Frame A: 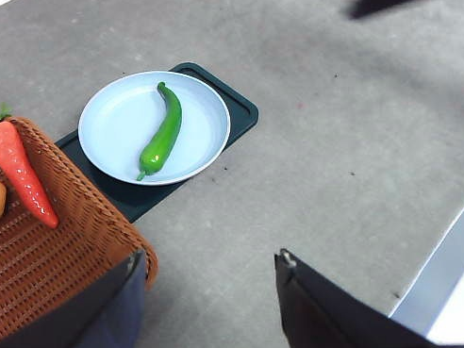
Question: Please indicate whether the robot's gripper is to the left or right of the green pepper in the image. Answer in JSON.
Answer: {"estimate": "right"}

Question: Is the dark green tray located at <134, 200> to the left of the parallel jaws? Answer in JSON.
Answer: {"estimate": true}

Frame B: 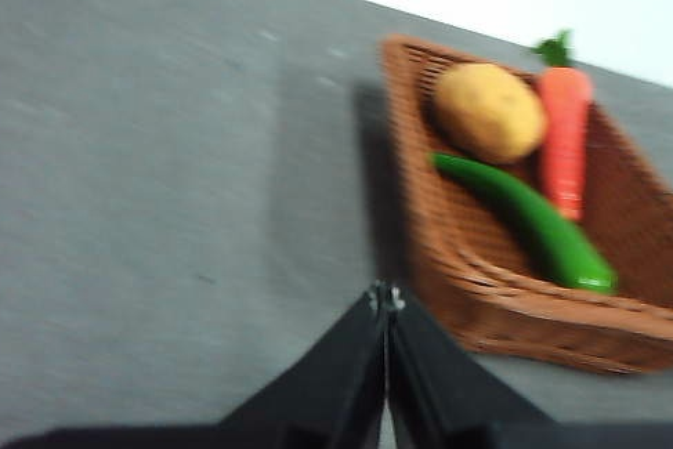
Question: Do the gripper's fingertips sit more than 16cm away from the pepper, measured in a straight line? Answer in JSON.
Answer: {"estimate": true}

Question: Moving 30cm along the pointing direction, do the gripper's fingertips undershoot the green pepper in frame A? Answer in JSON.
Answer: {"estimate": true}

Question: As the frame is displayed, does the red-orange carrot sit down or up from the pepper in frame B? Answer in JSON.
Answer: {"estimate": "up"}

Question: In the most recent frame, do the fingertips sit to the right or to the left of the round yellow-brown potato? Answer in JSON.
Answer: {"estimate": "left"}

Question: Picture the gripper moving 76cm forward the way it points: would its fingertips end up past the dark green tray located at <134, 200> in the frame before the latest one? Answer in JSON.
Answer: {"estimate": true}

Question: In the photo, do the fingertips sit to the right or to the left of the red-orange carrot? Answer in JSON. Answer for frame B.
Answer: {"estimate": "left"}

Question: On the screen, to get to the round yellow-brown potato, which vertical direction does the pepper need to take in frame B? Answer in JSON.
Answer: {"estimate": "up"}

